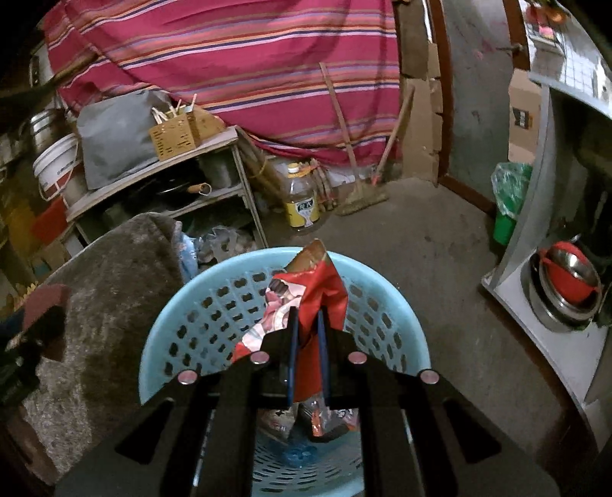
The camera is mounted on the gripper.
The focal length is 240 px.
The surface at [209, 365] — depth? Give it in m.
About 0.255 m.

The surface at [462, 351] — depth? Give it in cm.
About 59.5 cm.

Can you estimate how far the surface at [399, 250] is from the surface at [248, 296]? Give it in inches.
About 33.4 in.

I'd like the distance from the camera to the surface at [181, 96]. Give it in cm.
About 79.2 cm.

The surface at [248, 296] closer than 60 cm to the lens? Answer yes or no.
Yes.

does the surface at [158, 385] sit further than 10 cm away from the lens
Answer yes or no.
Yes.

